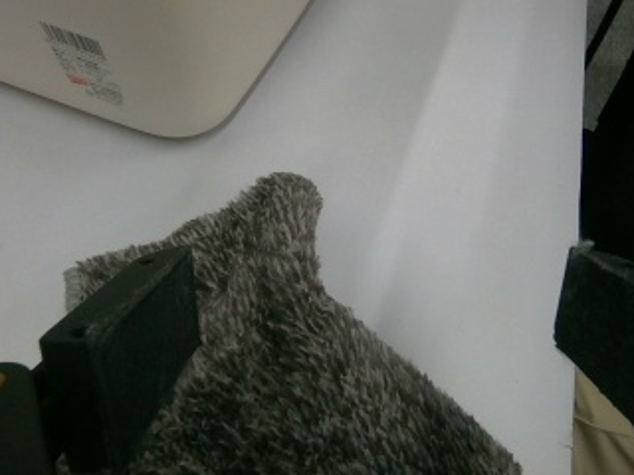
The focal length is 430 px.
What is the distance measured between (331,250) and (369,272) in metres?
0.020

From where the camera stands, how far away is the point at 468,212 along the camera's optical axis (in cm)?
21.8

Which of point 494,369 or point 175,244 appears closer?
point 175,244

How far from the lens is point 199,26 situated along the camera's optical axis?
0.523 feet

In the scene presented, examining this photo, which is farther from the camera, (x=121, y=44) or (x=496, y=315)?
(x=496, y=315)

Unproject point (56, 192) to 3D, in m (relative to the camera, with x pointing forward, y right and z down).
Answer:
(0.210, -0.124, -0.021)

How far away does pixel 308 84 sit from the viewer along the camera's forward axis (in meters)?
0.255

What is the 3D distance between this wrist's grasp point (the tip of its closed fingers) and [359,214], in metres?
0.103

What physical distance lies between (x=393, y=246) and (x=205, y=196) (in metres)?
0.095

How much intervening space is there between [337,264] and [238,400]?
105 mm

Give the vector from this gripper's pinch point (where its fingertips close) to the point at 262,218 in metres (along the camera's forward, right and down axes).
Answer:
(0.035, -0.034, -0.014)

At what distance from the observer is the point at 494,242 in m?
0.211

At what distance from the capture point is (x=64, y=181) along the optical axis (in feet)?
0.700

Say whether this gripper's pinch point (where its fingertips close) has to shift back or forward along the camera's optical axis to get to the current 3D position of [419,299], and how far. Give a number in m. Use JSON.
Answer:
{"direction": "forward", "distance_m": 0.081}

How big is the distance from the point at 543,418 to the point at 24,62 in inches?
10.66

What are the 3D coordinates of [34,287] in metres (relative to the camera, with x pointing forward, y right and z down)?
(0.188, -0.120, 0.022)

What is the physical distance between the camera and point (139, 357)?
0.238 feet

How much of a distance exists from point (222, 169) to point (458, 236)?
12.4 centimetres

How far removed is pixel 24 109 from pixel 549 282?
0.926ft

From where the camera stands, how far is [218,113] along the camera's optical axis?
0.704 ft

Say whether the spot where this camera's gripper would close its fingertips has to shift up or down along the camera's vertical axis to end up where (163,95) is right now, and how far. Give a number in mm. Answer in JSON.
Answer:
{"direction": "up", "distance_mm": 68}

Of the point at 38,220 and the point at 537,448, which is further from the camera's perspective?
the point at 38,220

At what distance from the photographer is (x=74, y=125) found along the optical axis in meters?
0.230

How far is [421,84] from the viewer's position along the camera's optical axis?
0.260m

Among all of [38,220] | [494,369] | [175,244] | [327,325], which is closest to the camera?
[327,325]

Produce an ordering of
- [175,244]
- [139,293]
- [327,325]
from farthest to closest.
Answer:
[175,244] > [327,325] > [139,293]

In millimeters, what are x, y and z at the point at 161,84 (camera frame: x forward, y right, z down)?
(179, -63, -63)
